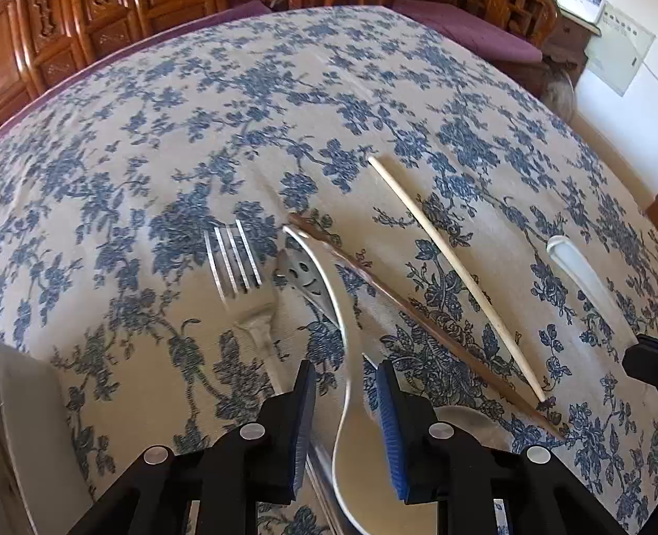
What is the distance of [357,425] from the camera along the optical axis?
118mm

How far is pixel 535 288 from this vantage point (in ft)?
0.575

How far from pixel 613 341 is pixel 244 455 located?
0.238 m

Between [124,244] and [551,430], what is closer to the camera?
[551,430]

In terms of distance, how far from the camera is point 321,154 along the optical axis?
0.228 meters

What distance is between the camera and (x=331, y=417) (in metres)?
0.139

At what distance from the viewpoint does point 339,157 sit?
227 millimetres

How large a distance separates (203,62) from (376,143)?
10.85 inches

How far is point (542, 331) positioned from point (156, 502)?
202mm

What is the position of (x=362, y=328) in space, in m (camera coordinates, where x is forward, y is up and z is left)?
(0.162, -0.031, -0.017)

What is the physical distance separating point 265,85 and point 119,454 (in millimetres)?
328

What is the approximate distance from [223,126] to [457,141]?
0.654ft

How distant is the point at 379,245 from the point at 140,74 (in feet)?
1.361

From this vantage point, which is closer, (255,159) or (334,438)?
(334,438)

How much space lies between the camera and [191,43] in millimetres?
380

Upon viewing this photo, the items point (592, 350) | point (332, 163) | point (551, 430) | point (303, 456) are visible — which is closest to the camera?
point (303, 456)

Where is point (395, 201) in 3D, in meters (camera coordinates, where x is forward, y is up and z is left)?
(0.206, 0.044, -0.043)

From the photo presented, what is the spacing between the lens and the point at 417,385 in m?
0.147

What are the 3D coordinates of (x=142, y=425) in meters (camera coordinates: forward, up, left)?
(0.132, -0.079, 0.098)

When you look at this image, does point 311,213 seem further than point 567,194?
No

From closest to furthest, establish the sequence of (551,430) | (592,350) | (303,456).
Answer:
(303,456)
(551,430)
(592,350)

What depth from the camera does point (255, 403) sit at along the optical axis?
5.57 inches

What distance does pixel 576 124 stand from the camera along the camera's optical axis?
1212 mm
